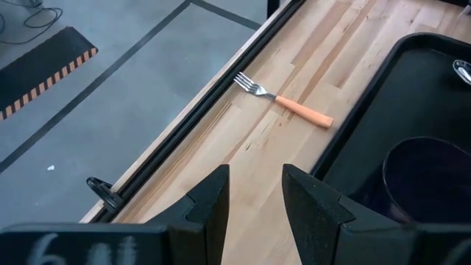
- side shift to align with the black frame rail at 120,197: 19.8 cm to the left
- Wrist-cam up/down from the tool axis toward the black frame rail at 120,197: Down
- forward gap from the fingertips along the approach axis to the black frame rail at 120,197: 22.5 cm
